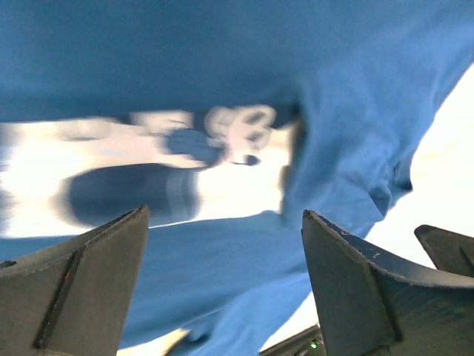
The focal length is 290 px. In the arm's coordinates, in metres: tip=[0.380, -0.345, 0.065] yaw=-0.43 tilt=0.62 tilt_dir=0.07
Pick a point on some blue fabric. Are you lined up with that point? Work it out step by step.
Blue fabric: pixel (367, 68)
Where the gripper would land if lowered vertically: (189, 173)
Gap right in the image ≈ 0.142 m
Gap up in the image ≈ 0.048 m
Image right, in the arm's axes = (cos(yaw), sin(yaw)) = (cos(-0.43), sin(-0.43)) = (0.909, -0.417)
Image up, in the arm's axes = (-sin(yaw), cos(yaw)) = (0.417, 0.909)
Move = gap right × image right + gap up × image up = 0.142 × (0.909, -0.417) + 0.048 × (0.417, 0.909) = (0.149, -0.016) m
Goal = tip + move = (0.380, -0.345) + (0.149, -0.016) = (0.529, -0.361) m
Distance to move = √(0.149² + (-0.016)²) = 0.150 m
Lined up (within 0.02 m)? 0.150 ≥ 0.02, so no
